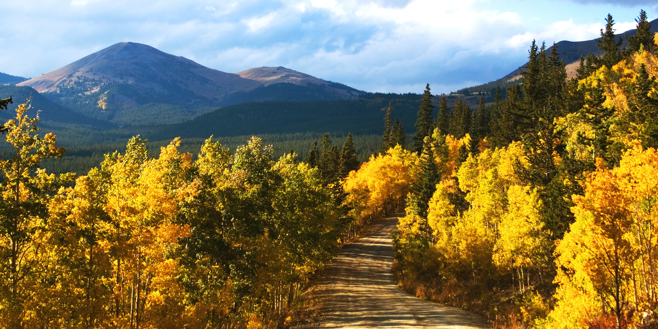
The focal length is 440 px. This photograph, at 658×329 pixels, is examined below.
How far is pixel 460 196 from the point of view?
62.6 metres

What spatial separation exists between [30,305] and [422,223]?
4604 centimetres

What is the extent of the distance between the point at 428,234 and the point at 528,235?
2229 centimetres

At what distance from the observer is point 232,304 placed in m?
27.9

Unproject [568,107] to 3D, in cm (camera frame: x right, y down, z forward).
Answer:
(3527, -845, 6612)

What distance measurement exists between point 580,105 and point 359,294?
4488 centimetres

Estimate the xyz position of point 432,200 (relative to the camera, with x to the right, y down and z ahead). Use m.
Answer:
(12.03, 4.21, 51.67)

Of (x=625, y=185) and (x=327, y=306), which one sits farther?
(x=327, y=306)

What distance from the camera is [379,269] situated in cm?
5894

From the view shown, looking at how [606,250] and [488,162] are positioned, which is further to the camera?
[488,162]

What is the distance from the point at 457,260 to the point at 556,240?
15.8 meters

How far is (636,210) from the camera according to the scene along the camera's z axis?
21.7 meters

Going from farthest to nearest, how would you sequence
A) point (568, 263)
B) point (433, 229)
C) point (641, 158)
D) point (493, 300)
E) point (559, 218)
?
point (433, 229)
point (493, 300)
point (559, 218)
point (568, 263)
point (641, 158)

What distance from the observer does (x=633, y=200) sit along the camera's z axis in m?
22.0

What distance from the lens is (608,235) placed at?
2233 centimetres

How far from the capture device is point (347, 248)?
70117mm

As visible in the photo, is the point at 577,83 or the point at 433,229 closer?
the point at 433,229

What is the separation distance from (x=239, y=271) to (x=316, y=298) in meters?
15.1

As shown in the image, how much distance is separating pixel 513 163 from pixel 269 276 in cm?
3504

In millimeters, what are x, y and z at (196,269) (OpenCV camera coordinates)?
(-7961, 6272, 26394)

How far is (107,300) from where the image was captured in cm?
2547

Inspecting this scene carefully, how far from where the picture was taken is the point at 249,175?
93.6 feet

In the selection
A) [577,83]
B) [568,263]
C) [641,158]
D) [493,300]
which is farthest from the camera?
[577,83]
